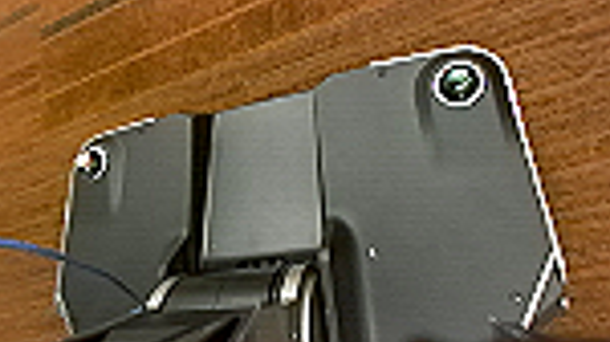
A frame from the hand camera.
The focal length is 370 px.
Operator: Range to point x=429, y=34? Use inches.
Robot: 26.4in
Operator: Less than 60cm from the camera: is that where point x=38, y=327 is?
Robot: no
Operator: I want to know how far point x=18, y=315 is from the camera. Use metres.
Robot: 0.964m
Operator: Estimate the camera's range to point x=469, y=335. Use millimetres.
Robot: 361mm
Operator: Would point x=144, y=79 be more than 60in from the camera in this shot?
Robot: no
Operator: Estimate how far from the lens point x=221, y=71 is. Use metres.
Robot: 0.841m
